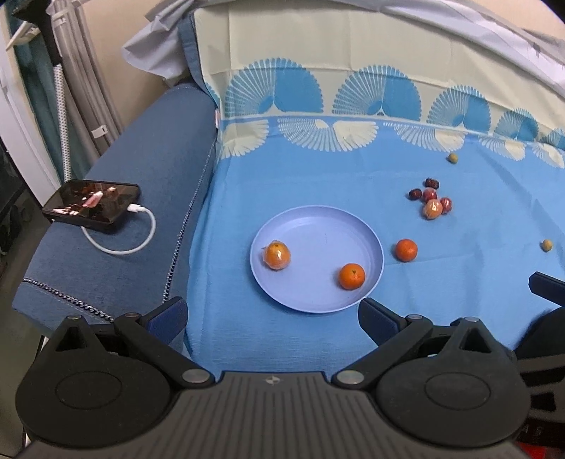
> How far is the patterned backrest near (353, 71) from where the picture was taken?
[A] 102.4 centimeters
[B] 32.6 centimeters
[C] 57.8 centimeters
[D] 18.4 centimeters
C
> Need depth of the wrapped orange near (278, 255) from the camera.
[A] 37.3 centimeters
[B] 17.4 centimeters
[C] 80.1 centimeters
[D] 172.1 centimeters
A
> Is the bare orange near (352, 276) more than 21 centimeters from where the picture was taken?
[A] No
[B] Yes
B
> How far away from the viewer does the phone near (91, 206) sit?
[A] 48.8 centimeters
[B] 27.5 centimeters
B
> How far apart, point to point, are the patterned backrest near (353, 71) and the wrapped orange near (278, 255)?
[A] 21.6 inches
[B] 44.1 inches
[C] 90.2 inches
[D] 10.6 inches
A
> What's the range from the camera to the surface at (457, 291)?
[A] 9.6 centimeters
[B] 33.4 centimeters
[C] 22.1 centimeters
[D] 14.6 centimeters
B
